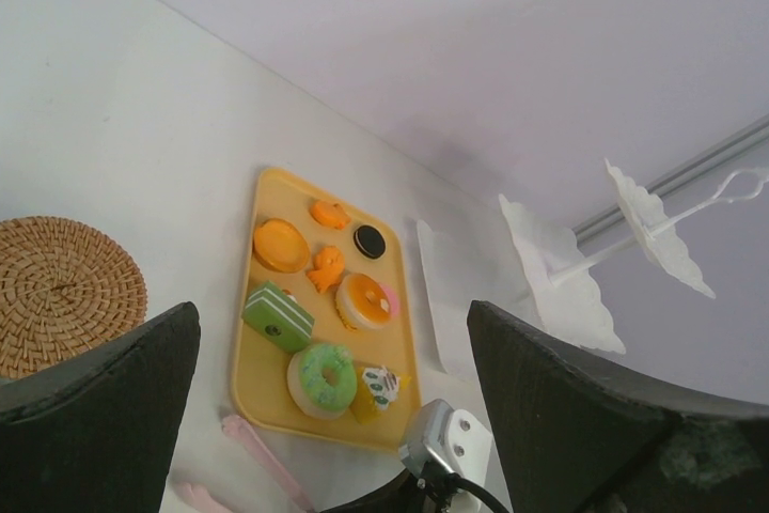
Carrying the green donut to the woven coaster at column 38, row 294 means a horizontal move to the left in the frame.
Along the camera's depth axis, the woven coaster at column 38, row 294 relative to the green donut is closer.
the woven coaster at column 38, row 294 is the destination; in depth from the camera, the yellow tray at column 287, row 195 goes closer
